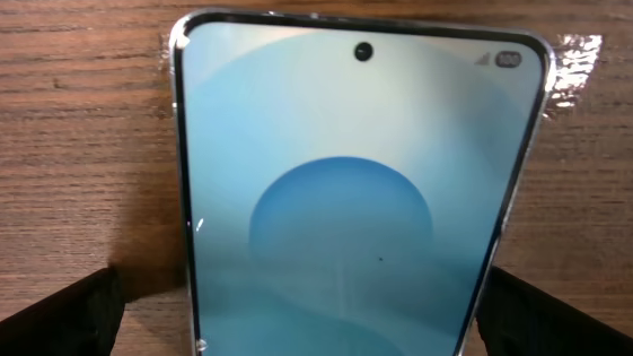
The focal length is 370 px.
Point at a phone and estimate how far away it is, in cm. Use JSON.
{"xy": [359, 119], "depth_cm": 7.3}
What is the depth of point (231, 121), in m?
0.073
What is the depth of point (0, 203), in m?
0.088
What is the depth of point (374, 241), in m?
0.084
